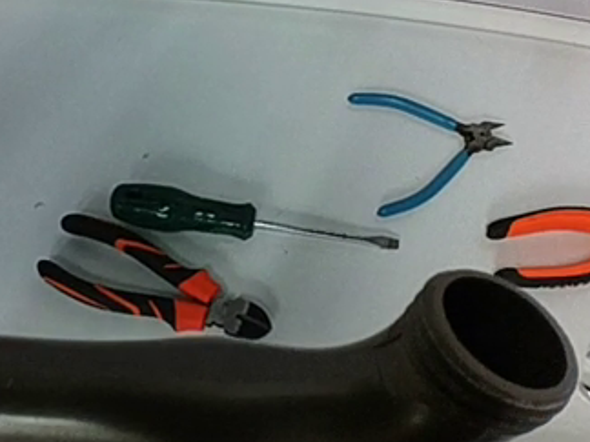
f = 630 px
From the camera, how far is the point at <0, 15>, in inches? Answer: 20.5 in.
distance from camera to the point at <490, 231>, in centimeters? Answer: 43.1 cm.
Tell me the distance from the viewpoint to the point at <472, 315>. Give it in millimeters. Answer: 66 mm.
